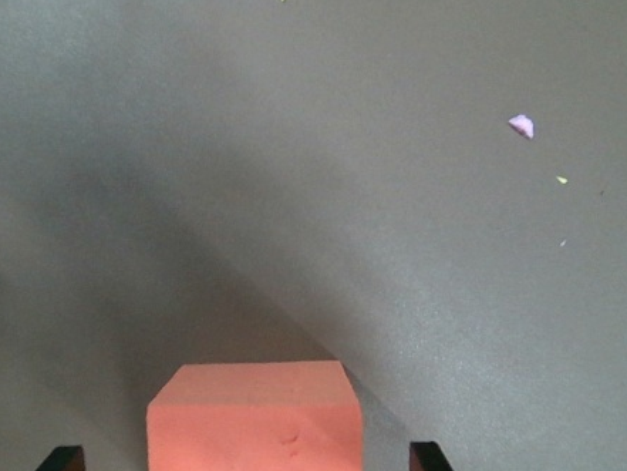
Prompt: Give the range difference of pixel (x=405, y=27) relative to pixel (x=273, y=409). (in millimetres)
Response: approximately 62 mm

Prompt: Depth estimate for pixel (x=3, y=454), please. (in millimetres)
Response: approximately 210 mm

Prompt: How far does the camera sit from pixel (x=418, y=392)? (in millimetres)
Response: approximately 217 mm

Prompt: How much is the distance from pixel (x=405, y=27) to pixel (x=3, y=454)? (in millimetres)
Response: approximately 233 mm

Prompt: At what distance from the camera does pixel (x=374, y=315) appear? (in millimetres)
Response: approximately 217 mm

Prompt: Say the depth of pixel (x=607, y=141). (in millimetres)
Response: approximately 221 mm

Prompt: How far does pixel (x=440, y=352) lie from the point of view of this shot? (in millimetres)
Response: approximately 218 mm

